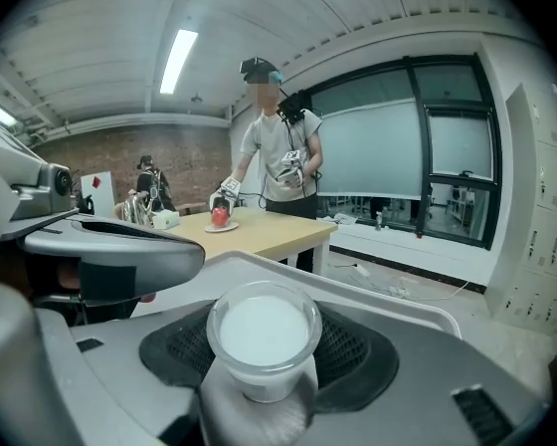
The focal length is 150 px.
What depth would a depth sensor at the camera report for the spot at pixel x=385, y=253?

The distance from the camera to the spot at pixel x=385, y=253 is 1.52 meters.

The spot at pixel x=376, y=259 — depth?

The z-distance from the camera to the spot at pixel x=376, y=259 is 1.61 meters.

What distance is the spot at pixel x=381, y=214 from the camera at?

Along the camera's viewing axis, the spot at pixel x=381, y=214 is 1.61 meters out.

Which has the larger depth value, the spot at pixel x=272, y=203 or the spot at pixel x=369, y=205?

In terms of distance to the camera, between the spot at pixel x=272, y=203 and the spot at pixel x=369, y=205 the larger belongs to the spot at pixel x=369, y=205.

